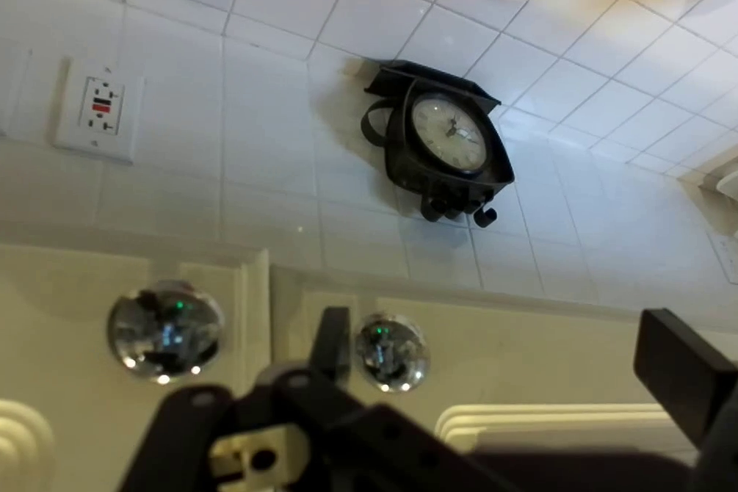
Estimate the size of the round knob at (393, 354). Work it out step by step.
Physical size ≈ 3.1 cm
Edges: (378, 313), (406, 391)
Apparent size = sqrt((406 - 378)^2 + (391 - 313)^2) = 83 px
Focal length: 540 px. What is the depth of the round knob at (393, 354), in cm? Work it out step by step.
Depth = focal length * physical size / apparent size = 540 * 3.1 / 83 = 20.2 cm
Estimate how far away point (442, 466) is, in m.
0.083
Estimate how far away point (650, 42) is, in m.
0.763
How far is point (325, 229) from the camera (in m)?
0.602
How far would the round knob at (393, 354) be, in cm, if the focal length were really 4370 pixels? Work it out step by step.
Depth = focal length * physical size / apparent size = 4370 * 3.1 / 83 = 163.2 cm
